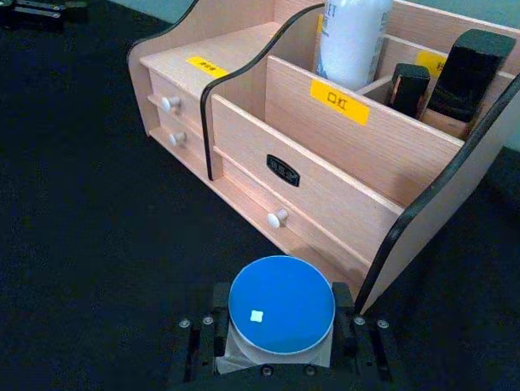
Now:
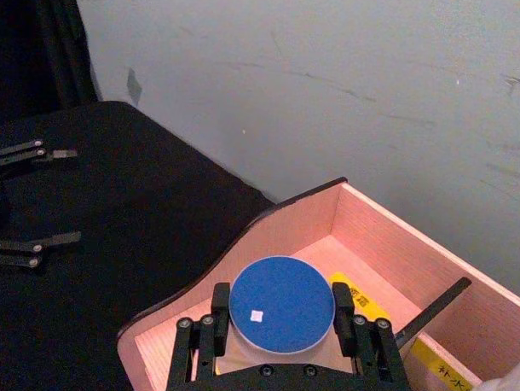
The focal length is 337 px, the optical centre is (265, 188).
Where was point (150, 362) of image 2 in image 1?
[152, 65]
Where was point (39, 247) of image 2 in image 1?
[57, 7]
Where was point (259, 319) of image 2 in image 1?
moved
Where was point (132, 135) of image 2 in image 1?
[101, 14]
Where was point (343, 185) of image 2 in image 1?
out of view
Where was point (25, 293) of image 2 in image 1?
[40, 99]
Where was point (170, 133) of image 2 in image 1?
[137, 11]
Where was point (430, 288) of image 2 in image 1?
hidden
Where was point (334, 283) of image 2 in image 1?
on the gripper
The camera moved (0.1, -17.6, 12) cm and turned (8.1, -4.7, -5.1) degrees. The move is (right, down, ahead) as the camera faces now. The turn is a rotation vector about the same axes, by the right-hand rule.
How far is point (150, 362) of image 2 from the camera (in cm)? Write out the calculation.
Match in image 1: (152, 65)
Lens distortion: small
With the camera's turn undone = (152, 65) rotated by (-8.1, 4.7, 5.1) degrees = (194, 111)
Disparity in y = 111 - 362 = -251 px
Pixels from centre = 111 - 188 = -77 px
Depth = (focal length * move down - pixels from centre * move ahead) / disparity = (337 * (-17.6) - (-77) * 12) / (-251) = (-5931.2 - (-924)) / (-251) = -5007.2 / (-251) = 19.9 cm
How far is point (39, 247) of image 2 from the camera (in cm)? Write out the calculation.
Match in image 1: (57, 7)
Lens distortion: small
With the camera's turn undone = (57, 7) rotated by (-8.1, 4.7, 5.1) degrees = (118, 56)
Disparity in y = 56 - 247 = -191 px
Pixels from centre = 56 - 188 = -132 px
Depth = (focal length * move down - pixels from centre * move ahead) / disparity = (337 * (-17.6) - (-132) * 12) / (-191) = (-5931.2 - (-1584)) / (-191) = -4347.2 / (-191) = 22.8 cm
